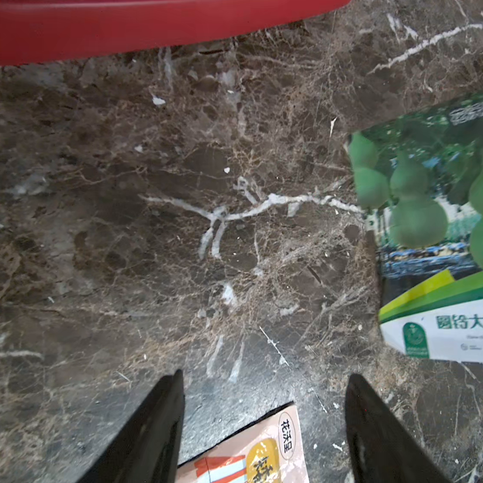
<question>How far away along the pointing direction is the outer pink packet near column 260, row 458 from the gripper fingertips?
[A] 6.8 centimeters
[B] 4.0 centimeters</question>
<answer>B</answer>
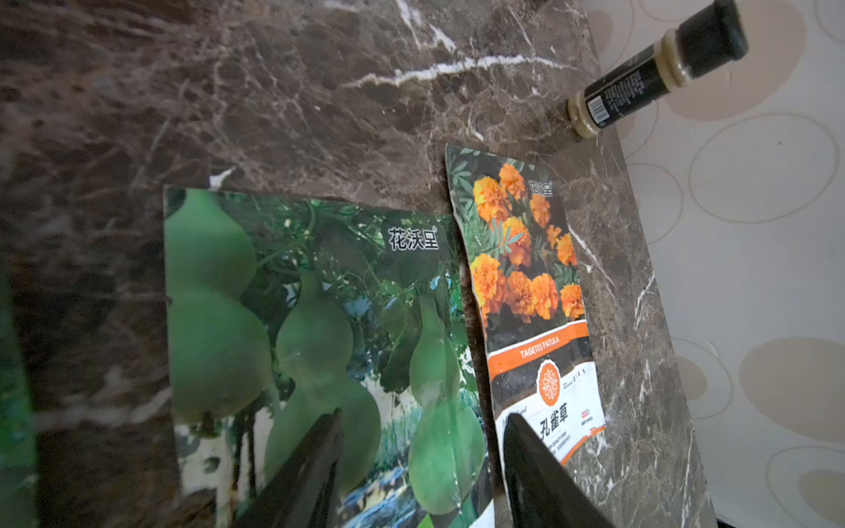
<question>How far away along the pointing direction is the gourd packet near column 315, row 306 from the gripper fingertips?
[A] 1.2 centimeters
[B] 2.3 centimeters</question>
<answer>B</answer>
